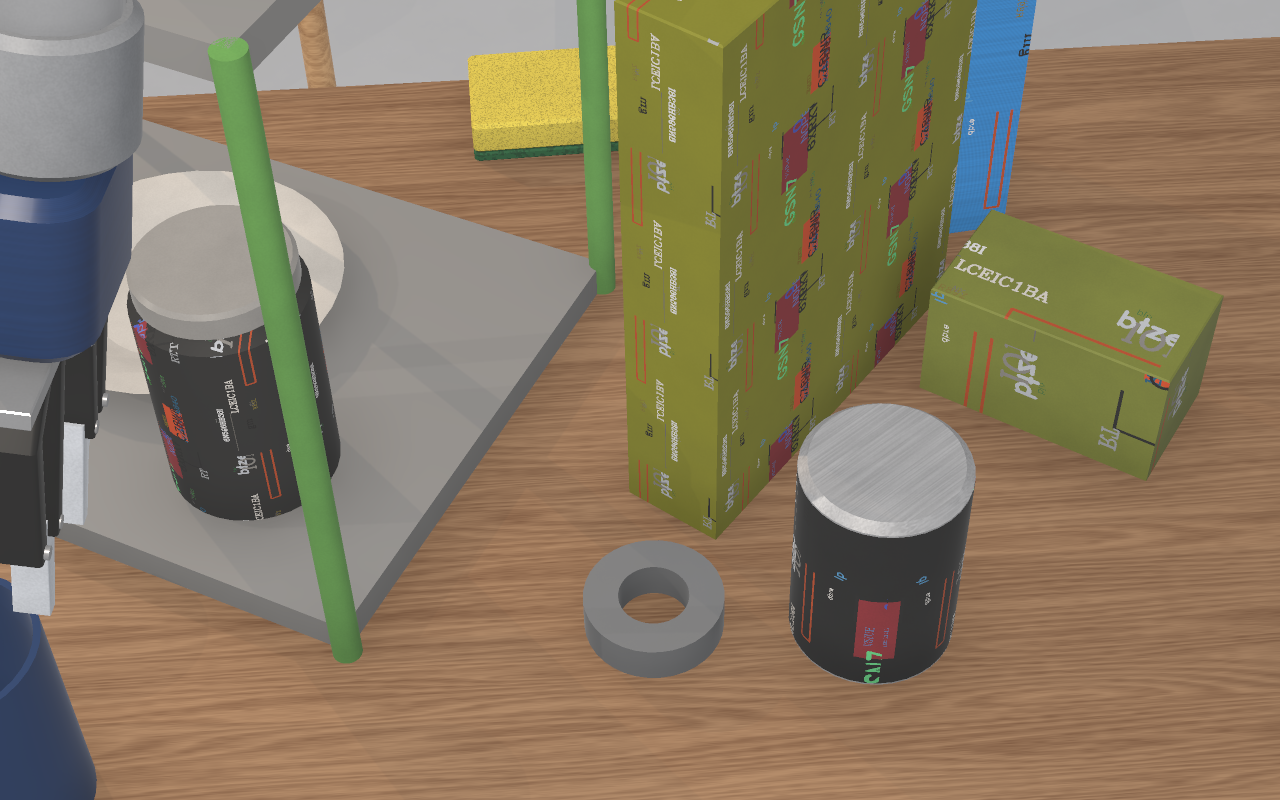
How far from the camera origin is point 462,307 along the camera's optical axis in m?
1.064

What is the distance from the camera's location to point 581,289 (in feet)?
3.517

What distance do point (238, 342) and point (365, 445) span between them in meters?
0.131

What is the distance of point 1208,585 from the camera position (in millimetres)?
954

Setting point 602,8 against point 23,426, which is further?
point 602,8

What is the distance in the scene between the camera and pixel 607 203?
3.442 feet

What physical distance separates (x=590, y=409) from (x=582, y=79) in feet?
0.537

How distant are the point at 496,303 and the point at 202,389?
0.209 metres

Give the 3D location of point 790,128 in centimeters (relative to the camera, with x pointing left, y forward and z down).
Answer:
(-6.1, 84.7, -11.1)

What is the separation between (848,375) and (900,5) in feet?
0.693

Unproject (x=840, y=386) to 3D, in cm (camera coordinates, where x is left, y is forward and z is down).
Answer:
(-9.9, 102.4, -0.7)

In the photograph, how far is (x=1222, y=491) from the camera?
3.258 feet

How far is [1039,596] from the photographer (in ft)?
3.122

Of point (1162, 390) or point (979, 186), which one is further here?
point (979, 186)

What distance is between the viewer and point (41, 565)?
2.041ft

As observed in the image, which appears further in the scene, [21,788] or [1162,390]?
[1162,390]

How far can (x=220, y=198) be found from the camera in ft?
3.636

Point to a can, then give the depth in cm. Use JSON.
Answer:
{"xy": [879, 541], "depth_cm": 84.3}

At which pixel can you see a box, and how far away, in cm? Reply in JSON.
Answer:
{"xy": [1068, 342], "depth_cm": 96.6}
